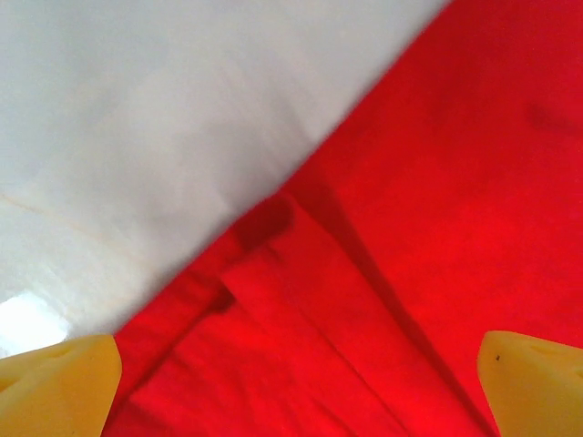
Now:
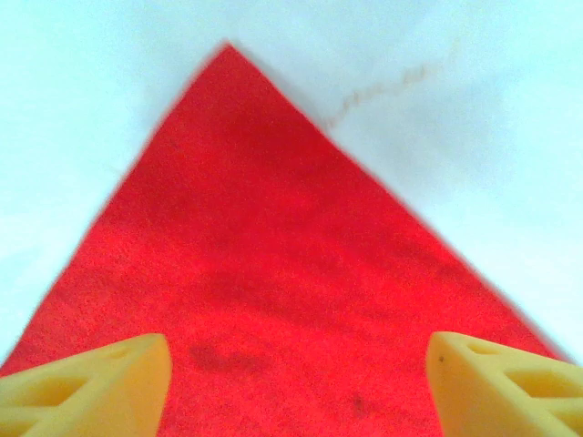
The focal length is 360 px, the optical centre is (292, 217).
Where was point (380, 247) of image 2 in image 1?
[381, 344]
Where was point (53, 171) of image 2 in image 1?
[83, 260]
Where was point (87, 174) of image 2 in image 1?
[119, 265]
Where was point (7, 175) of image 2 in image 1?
[34, 261]
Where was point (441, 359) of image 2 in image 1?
on the gripper
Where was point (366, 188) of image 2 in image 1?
[376, 294]
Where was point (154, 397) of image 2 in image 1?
on the gripper
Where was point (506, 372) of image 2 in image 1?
on the gripper
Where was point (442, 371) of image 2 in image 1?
on the gripper
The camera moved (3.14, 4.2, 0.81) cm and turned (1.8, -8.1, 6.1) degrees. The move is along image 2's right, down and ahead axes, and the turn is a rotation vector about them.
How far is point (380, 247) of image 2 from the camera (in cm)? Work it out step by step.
Same point in image 1: (381, 344)
Lens distortion: small
Without the rotation = (381, 344) rotated by (-1.8, 8.1, -6.1) degrees = (453, 350)
Shift in y = 350 − 247 = 103 px
Pixels from centre = 350 − 217 = 133 px
Depth = (focal length × move down − pixels from centre × move ahead) ÷ shift = (360 × 4.2 − 133 × 0.81) ÷ 103 = (1512 − 107.73) ÷ 103 = 1404.27 ÷ 103 = 13.6 cm
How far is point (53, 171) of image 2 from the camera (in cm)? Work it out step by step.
Same point in image 1: (83, 260)
Lens distortion: small
Without the rotation = (83, 260) rotated by (-1.8, 8.1, -6.1) degrees = (151, 286)
Shift in y = 286 − 171 = 115 px
Pixels from centre = 286 − 217 = 69 px
Depth = (focal length × move down − pixels from centre × move ahead) ÷ shift = (360 × 4.2 − 69 × 0.81) ÷ 115 = (1512 − 55.89) ÷ 115 = 1456.11 ÷ 115 = 12.7 cm
